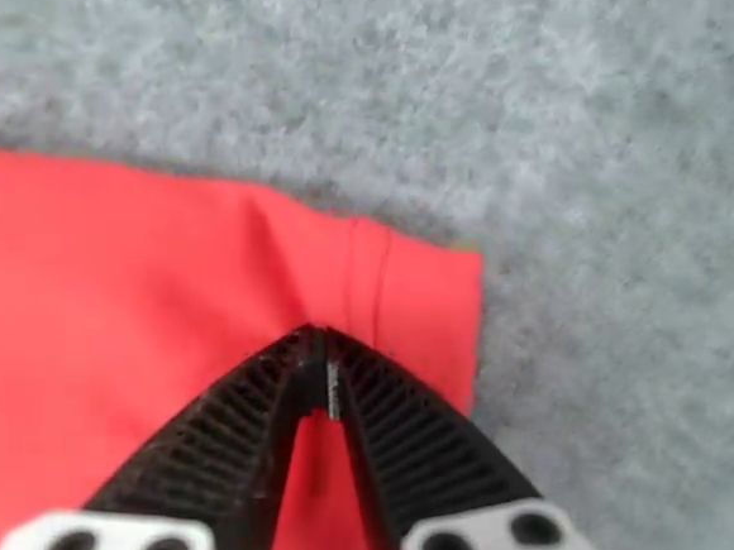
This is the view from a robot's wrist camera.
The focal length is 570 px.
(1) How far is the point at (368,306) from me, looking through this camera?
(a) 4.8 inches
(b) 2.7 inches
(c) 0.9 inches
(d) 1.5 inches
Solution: (a) 4.8 inches
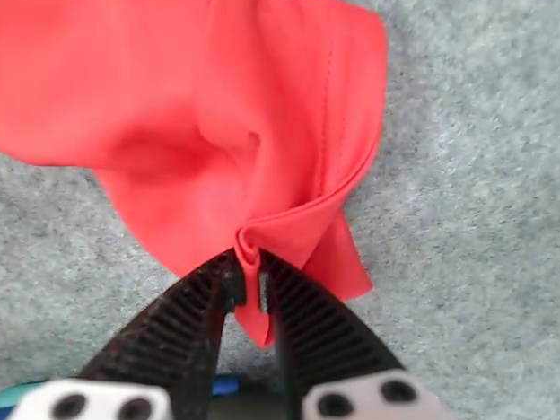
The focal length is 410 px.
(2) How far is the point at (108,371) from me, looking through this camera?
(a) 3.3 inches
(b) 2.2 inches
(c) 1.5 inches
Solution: (a) 3.3 inches
